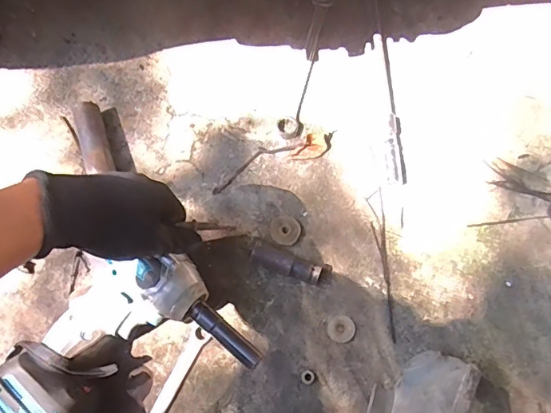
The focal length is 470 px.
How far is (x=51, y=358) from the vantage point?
449 mm

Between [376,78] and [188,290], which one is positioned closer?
[188,290]

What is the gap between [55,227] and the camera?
11.96 inches

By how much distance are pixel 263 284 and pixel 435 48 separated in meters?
0.383

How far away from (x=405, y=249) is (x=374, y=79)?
0.724 feet

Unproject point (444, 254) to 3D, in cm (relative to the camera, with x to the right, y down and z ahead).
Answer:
(19.3, 5.5, 53.7)

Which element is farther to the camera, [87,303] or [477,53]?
[477,53]

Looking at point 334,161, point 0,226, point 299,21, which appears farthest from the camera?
point 299,21

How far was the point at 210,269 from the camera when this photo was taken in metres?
0.534

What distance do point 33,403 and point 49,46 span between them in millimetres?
450

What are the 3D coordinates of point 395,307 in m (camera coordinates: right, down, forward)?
(0.133, 0.112, 0.520)

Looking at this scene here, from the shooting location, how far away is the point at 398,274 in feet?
1.743

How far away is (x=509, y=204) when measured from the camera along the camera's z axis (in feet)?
1.810

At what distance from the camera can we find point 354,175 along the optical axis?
0.563m

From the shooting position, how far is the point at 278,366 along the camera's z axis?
50.3cm

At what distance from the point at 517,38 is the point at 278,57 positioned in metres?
0.316

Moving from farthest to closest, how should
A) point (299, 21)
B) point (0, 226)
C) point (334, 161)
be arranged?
point (299, 21)
point (334, 161)
point (0, 226)

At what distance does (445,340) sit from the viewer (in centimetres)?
50.9

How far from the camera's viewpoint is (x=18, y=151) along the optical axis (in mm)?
589

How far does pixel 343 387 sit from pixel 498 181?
30.0cm

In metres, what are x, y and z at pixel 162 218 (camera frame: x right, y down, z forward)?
(-0.095, 0.010, 0.397)

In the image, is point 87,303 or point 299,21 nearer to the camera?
point 87,303

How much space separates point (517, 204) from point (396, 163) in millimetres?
149
